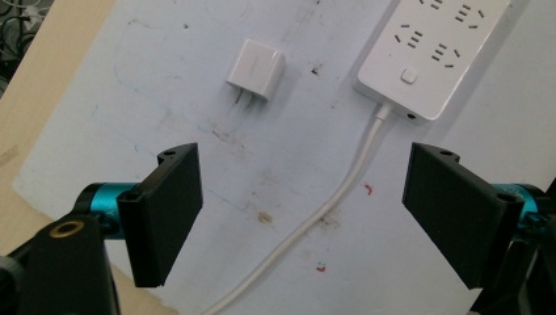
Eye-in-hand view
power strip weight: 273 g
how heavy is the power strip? 273 g
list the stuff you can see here A white charger plug, a white power strip with its cable, a scuffed white board, and two black gripper fingers with teal parts.
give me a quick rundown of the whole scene The camera looks down past two black gripper fingers at a scuffed, stained white surface with a wood-coloured edge on the left. A small white charger and a white power strip lie on it, and the strip's cable runs down to the bottom of the frame. Some dark clutter shows in the top left corner.
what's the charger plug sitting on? the scuffed white board
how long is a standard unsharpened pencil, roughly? A standard new pencil is about 19 cm long.
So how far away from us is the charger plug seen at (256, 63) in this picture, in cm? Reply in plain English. Roughly 28.4cm from the viewpoint.
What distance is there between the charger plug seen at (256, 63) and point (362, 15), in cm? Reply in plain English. I'd say 12.6cm.
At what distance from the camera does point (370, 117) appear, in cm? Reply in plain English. Estimated at 29.4cm.
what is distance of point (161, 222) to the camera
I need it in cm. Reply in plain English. I'd estimate 7.8cm.
